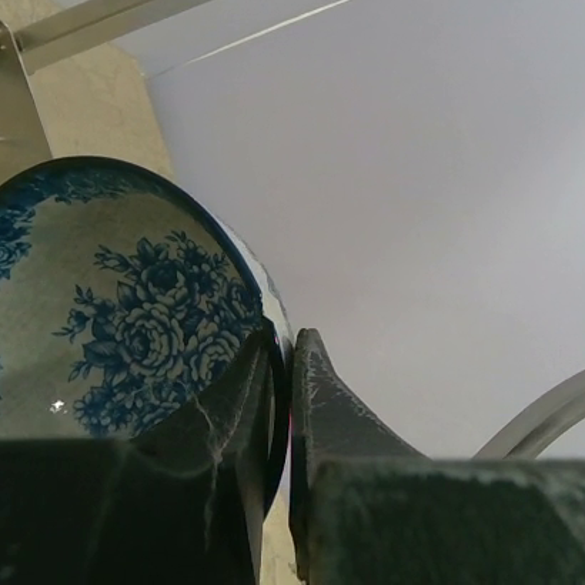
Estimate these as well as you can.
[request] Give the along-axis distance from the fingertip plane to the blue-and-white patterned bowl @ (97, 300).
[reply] About 0.023 m along the axis.
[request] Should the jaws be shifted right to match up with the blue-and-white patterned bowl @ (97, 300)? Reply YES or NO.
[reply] NO
